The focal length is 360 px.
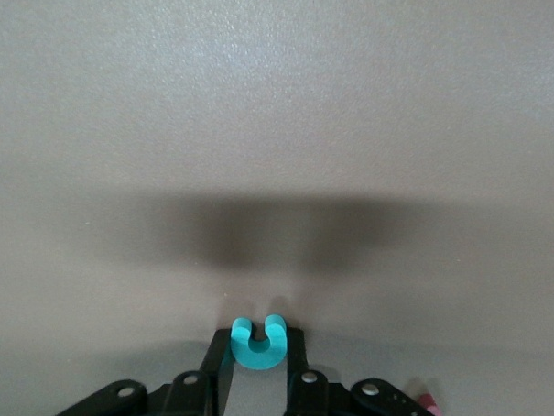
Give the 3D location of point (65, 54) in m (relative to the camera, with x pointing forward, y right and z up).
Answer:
(0.130, -0.077, 0.056)

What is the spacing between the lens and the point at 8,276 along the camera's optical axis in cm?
14.5

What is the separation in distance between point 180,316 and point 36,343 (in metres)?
0.064

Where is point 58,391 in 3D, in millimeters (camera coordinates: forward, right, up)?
(156, -98, -82)

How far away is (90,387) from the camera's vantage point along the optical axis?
0.156 m

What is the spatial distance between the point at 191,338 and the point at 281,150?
89mm

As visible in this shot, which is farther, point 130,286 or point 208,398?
point 130,286

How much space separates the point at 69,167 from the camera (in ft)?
0.452

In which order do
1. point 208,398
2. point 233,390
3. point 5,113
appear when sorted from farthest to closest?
point 233,390 > point 5,113 > point 208,398

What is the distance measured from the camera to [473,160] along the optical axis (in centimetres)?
14.2

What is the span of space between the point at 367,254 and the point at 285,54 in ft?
0.281

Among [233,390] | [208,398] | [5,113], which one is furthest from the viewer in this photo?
[233,390]

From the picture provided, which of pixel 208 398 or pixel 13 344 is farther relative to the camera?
pixel 13 344

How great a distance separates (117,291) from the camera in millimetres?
148

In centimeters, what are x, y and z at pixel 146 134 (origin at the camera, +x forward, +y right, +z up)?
(13.6, -5.0, 2.8)

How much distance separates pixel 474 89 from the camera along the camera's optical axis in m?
0.137

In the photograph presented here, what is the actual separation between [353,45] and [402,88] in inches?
0.98

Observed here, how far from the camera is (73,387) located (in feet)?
0.512

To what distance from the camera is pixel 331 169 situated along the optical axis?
5.55 inches

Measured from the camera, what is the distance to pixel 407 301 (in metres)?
0.154

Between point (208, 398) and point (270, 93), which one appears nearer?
point (208, 398)

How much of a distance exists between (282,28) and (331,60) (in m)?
0.021

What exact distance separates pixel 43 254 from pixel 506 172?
0.192m
